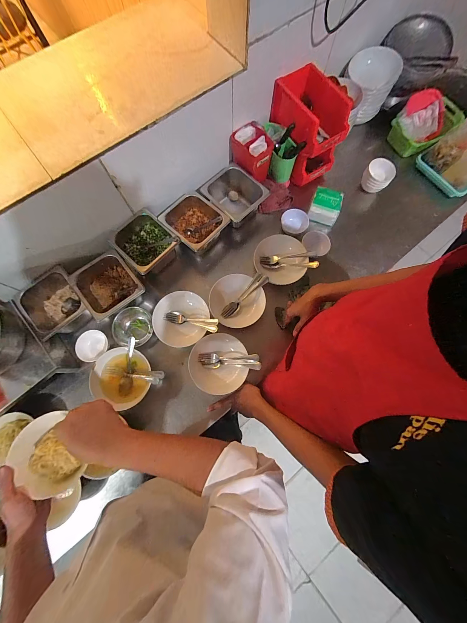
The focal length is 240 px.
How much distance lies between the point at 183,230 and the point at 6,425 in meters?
0.77

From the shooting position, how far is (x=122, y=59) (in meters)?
0.62

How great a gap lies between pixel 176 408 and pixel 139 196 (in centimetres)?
65.2

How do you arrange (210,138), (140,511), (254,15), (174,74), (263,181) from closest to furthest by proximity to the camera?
(140,511) → (254,15) → (174,74) → (210,138) → (263,181)

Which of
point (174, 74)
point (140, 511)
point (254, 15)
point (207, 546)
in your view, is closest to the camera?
point (207, 546)

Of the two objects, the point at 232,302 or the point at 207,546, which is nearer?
the point at 207,546

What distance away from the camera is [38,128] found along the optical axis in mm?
560

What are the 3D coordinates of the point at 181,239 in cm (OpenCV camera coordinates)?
(-16.0, -21.9, 72.5)

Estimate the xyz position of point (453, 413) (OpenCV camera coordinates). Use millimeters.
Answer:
(168, 78, 181)

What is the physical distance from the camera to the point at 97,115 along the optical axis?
57.5 centimetres

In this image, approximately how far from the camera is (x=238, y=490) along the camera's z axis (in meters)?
0.34

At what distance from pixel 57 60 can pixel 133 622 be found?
1122 millimetres

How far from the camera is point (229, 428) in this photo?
1.25 meters

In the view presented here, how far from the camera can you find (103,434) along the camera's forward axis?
0.39 metres

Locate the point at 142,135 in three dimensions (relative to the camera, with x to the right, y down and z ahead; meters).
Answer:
(-0.224, -0.431, 0.579)

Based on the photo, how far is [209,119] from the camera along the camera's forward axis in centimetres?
67.7

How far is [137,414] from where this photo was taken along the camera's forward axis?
0.69 meters

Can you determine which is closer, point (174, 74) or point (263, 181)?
point (174, 74)

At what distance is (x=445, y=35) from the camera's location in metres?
0.88

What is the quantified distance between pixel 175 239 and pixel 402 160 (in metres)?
0.98

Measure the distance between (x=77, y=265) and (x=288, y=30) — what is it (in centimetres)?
87.8

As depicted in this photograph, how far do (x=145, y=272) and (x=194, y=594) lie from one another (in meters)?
0.65

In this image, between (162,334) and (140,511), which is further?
(162,334)
